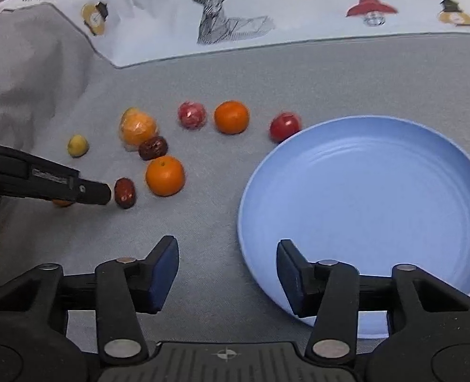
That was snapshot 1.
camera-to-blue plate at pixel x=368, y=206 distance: 272 millimetres
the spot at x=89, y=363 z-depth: 56 millimetres
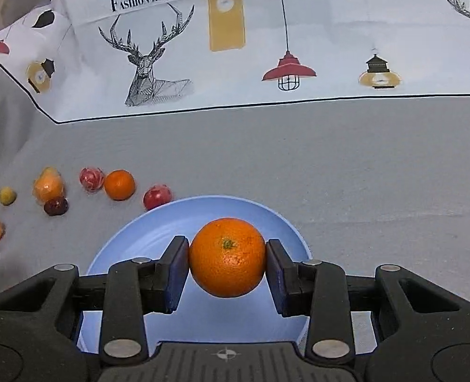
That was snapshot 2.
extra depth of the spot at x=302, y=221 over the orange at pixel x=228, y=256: 201 millimetres
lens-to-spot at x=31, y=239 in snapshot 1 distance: 332 millimetres
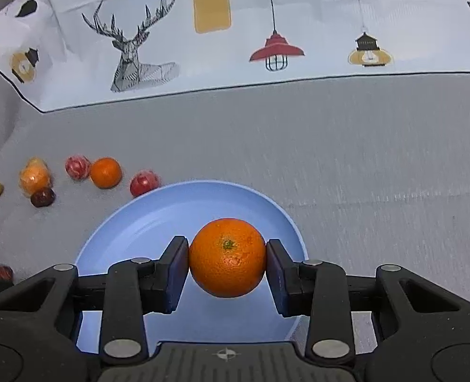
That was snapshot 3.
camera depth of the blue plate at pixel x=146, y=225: 331 millimetres
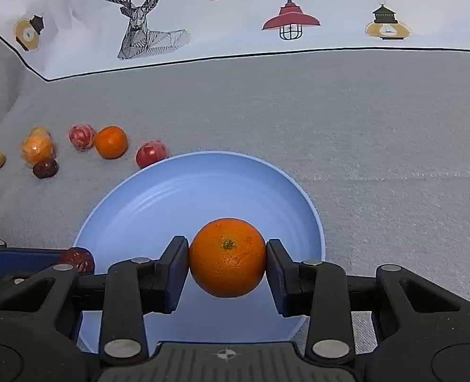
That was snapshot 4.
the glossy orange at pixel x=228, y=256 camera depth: 131 millimetres
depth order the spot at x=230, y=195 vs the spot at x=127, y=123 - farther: The spot at x=127, y=123
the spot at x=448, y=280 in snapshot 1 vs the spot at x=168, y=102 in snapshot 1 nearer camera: The spot at x=448, y=280 in snapshot 1
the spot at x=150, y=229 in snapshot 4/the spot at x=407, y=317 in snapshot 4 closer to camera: The spot at x=407, y=317 in snapshot 4
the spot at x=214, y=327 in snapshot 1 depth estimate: 240 millimetres
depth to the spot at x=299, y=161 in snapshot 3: 359 millimetres
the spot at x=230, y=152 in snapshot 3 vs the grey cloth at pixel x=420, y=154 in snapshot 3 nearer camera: The grey cloth at pixel x=420, y=154 in snapshot 3
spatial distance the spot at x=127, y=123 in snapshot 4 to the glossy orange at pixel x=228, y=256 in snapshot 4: 325 millimetres
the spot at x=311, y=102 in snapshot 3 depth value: 421 millimetres
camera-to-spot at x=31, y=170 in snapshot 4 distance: 393 millimetres
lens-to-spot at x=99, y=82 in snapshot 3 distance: 568 millimetres
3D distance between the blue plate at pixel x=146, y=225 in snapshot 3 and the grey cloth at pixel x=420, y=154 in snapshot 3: 282 millimetres
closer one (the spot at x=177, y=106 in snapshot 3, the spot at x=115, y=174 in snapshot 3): The spot at x=115, y=174 in snapshot 3
